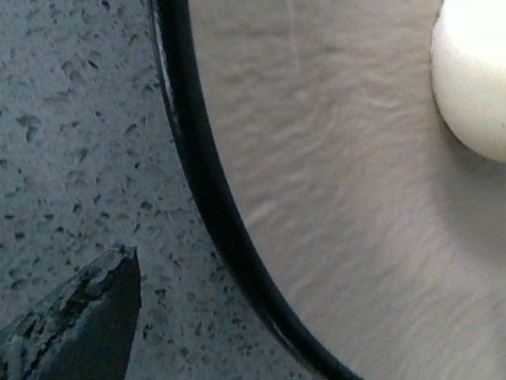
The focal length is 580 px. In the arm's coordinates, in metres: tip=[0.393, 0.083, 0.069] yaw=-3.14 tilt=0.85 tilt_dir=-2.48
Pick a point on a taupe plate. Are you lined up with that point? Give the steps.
Taupe plate: at (429, 273)
Spot straight below the gripper: (325, 253)
Offset right in the picture ≈ 0.041 m
Offset up in the picture ≈ -0.013 m
Picture right, in the arm's axes = (cos(yaw), sin(yaw)) = (cos(-3.14), sin(-3.14)) = (-1.000, -0.002)
Picture up, in the arm's axes = (-sin(yaw), cos(yaw)) = (0.002, -1.000)
Move = offset right × picture right + offset up × picture up = 0.041 × (-1.000, -0.002) + (-0.013) × (0.002, -1.000) = (-0.041, 0.013) m
New position = tip + move = (0.393, 0.083) + (-0.041, 0.013) = (0.352, 0.096) m
Distance to move = √((-0.041)² + 0.013²) = 0.043 m
Lined up (within 0.02 m)? 0.043 ≥ 0.02, so no
